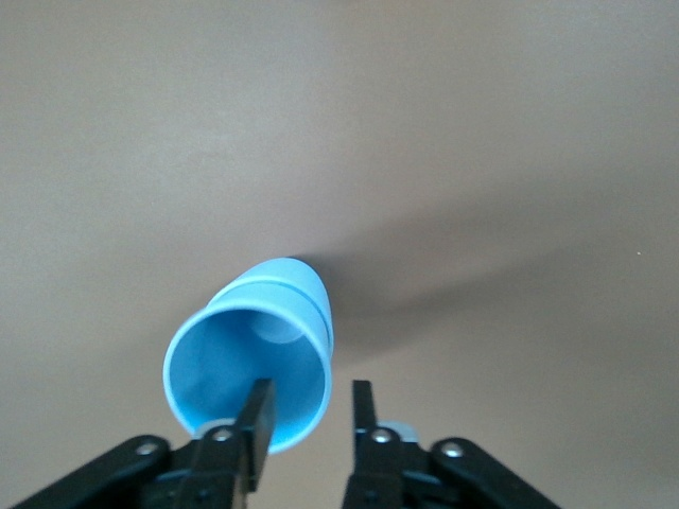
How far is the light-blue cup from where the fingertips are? roughly 0.154 m
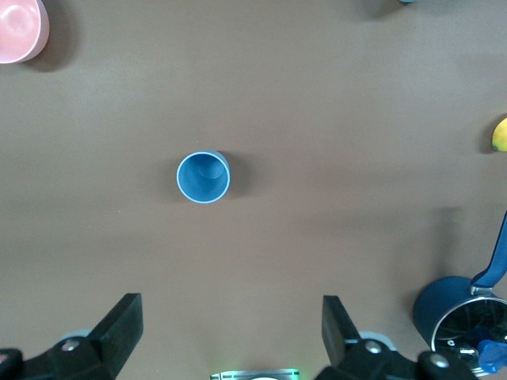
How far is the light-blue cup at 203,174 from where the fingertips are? roughly 0.416 m
